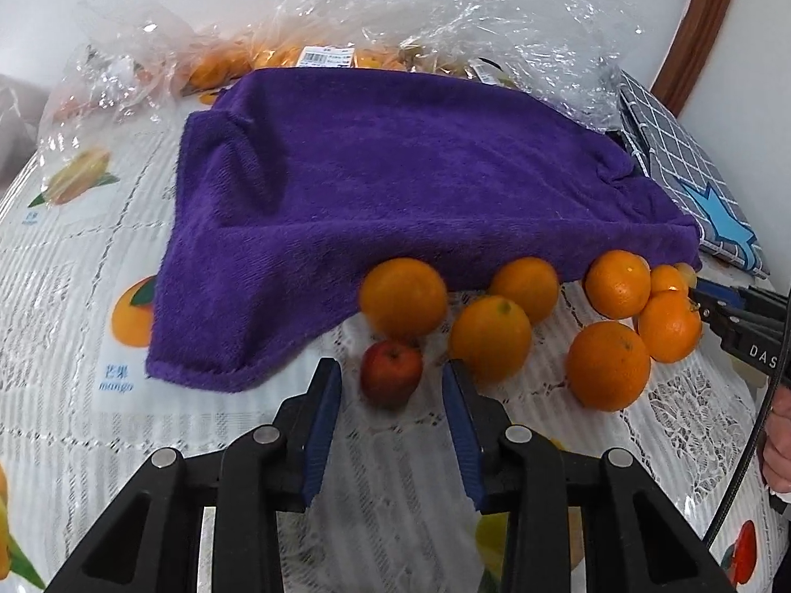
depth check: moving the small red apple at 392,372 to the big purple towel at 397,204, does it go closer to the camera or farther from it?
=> farther
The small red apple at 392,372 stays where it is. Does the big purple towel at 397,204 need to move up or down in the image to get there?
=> down
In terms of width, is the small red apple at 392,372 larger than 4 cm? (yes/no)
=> no
